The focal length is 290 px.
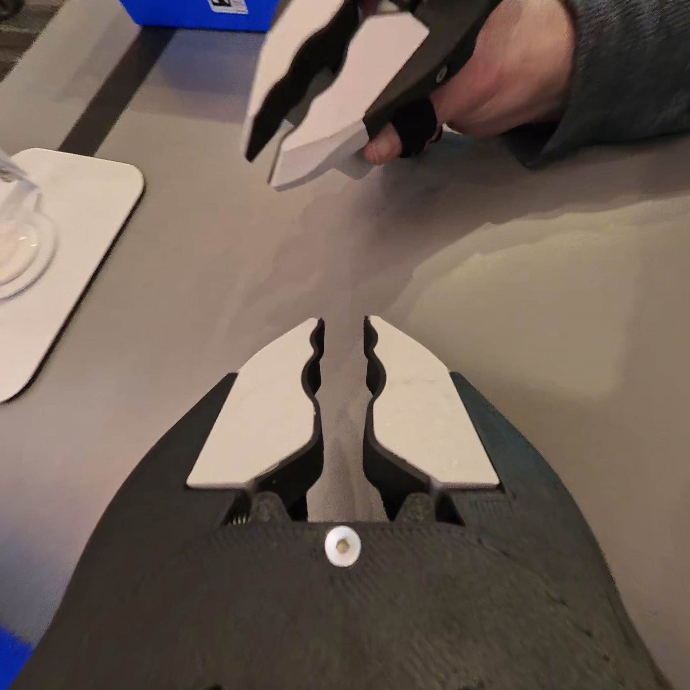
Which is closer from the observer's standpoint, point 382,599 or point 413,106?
point 382,599

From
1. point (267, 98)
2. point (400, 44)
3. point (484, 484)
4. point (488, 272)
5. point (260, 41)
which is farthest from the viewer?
point (260, 41)

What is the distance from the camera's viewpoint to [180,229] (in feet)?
0.80

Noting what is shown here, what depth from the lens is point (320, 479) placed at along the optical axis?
17.6 cm

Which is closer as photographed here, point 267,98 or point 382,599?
point 382,599

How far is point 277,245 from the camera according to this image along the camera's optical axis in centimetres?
22.7

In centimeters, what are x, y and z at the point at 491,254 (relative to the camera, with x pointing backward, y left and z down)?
(-20.4, -10.3, -6.3)

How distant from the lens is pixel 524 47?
15.6 cm

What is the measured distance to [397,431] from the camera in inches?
2.86

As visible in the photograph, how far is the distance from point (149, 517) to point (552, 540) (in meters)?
0.07

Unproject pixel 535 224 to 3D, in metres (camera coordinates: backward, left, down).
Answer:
(-0.206, -0.136, -0.086)

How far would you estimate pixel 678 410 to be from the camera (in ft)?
0.54

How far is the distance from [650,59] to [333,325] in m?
0.23

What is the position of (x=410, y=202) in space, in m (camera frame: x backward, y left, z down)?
(-0.223, -0.051, -0.110)

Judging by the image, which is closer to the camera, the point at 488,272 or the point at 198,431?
the point at 198,431

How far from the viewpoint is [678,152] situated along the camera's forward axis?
0.21 meters

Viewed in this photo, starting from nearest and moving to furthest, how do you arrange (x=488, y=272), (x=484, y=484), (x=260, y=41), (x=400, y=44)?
(x=484, y=484) < (x=400, y=44) < (x=488, y=272) < (x=260, y=41)

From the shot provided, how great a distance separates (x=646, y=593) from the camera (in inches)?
5.63

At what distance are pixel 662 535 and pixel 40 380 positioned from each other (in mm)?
405

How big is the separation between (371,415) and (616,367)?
0.18 m

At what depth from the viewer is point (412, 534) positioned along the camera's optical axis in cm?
4.9

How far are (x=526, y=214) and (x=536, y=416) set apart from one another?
5.63 inches
